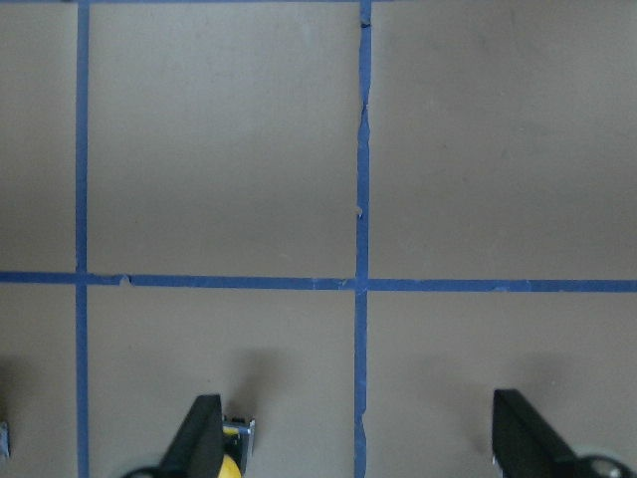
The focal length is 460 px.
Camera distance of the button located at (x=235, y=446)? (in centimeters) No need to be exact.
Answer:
36
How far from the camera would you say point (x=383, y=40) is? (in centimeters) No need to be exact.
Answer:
38
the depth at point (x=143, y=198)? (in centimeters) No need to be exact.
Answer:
40
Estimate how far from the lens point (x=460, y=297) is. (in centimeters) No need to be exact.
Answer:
38
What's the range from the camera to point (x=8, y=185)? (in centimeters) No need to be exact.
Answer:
40
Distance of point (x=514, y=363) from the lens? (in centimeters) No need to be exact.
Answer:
38
